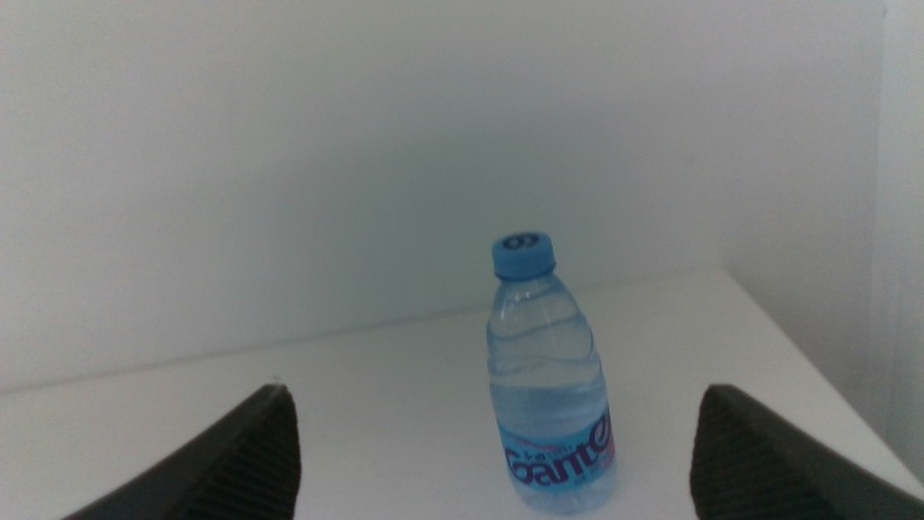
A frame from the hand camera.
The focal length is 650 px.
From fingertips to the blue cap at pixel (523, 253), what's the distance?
21 centimeters

